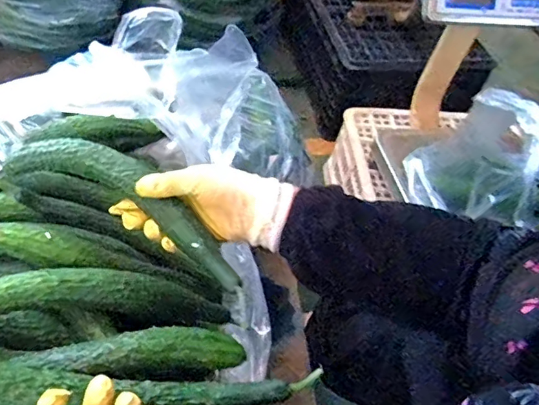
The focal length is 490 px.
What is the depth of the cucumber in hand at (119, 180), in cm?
48.1
